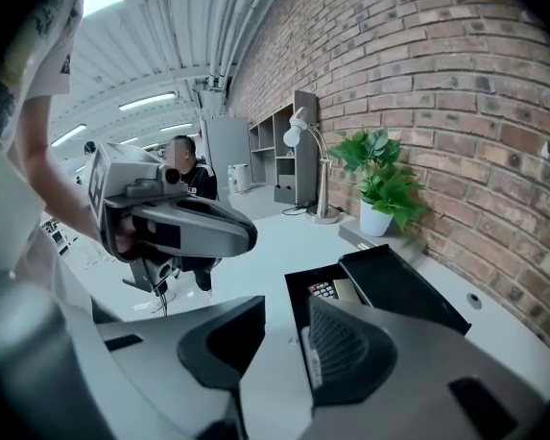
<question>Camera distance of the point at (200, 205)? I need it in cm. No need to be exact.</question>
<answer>15 centimeters</answer>
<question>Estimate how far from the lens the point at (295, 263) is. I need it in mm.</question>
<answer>378 millimeters</answer>
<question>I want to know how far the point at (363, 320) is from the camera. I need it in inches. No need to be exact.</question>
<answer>2 inches</answer>
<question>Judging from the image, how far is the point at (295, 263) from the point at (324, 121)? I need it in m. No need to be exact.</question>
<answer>0.67 meters</answer>
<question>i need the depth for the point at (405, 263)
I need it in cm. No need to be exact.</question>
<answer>23 centimeters</answer>
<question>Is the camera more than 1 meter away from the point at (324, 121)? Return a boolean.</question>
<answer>False</answer>
